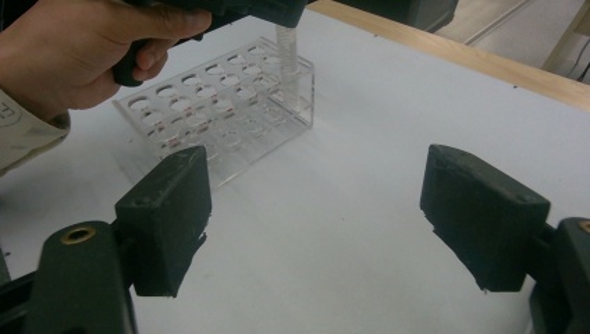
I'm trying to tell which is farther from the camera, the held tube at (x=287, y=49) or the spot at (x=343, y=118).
The spot at (x=343, y=118) is deeper.
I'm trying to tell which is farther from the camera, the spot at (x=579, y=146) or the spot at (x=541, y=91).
The spot at (x=541, y=91) is deeper.
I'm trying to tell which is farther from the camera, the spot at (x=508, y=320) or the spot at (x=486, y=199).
The spot at (x=508, y=320) is deeper.
